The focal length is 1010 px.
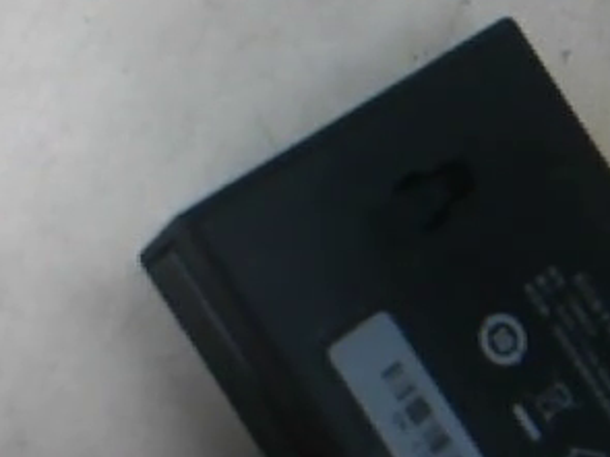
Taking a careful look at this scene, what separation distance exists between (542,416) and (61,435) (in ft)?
0.196

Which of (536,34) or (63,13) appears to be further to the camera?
(536,34)

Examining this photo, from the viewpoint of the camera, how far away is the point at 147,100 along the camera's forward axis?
0.469ft

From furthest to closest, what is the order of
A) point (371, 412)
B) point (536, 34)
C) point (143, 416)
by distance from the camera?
point (536, 34)
point (143, 416)
point (371, 412)

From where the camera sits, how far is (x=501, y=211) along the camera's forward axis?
12.2 cm

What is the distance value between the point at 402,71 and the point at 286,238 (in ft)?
0.174

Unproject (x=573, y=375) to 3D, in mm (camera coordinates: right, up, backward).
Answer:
(31, -17, -120)

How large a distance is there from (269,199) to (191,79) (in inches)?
1.56

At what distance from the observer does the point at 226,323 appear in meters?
0.111

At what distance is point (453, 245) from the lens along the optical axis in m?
0.119

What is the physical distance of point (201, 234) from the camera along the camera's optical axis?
10.9 cm

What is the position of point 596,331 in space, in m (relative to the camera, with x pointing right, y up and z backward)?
(0.034, -0.012, -0.123)

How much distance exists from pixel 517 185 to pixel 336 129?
0.077ft

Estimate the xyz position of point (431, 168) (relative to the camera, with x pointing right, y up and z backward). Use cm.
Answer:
(1.5, 0.7, -12.0)

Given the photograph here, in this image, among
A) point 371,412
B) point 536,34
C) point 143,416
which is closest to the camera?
point 371,412

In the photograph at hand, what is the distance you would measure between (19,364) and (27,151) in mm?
29

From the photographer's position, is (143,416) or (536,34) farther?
(536,34)

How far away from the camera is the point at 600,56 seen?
0.556 feet

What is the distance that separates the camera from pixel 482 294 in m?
0.119

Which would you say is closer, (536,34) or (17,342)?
(17,342)

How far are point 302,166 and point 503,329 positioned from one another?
1.18 inches

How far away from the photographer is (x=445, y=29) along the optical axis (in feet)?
0.526

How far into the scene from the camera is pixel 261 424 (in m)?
0.120
